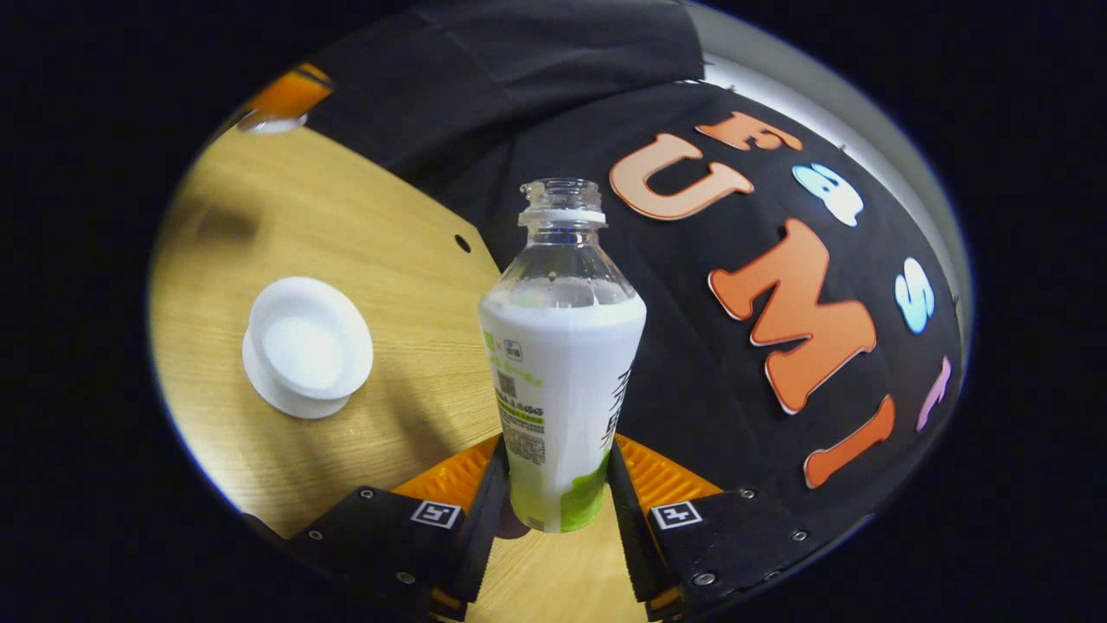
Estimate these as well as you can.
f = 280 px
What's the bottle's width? That'd be about 0.052 m.
